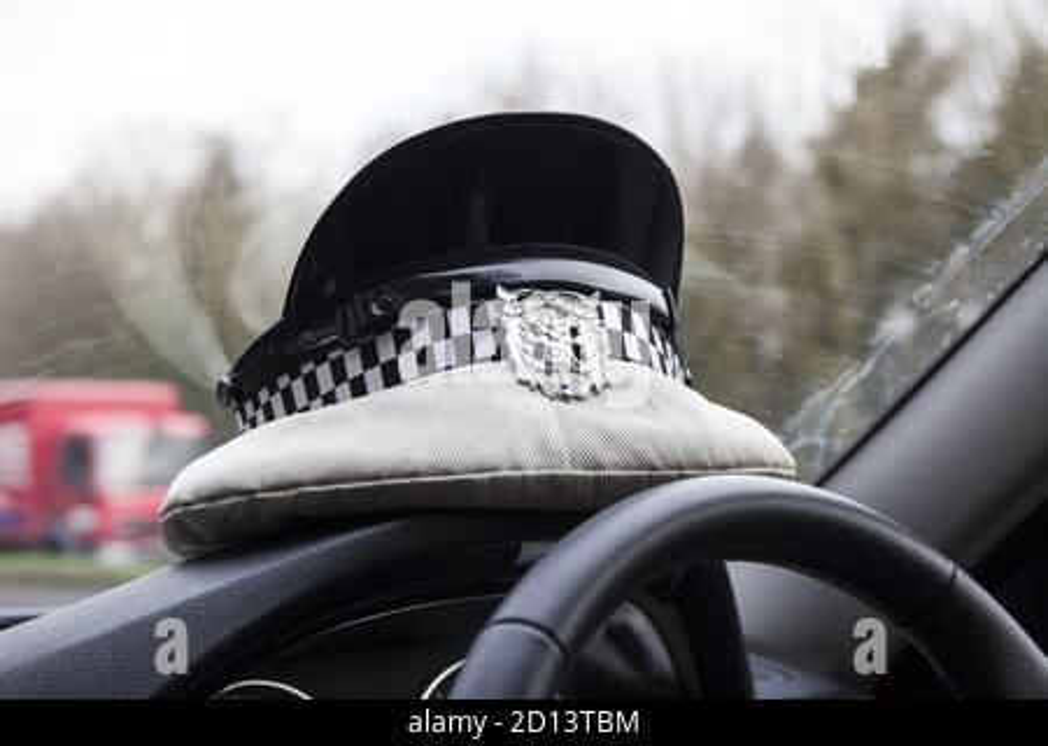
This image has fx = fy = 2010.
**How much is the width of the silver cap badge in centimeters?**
4.8 centimeters

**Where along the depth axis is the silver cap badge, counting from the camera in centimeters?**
86.6 centimeters

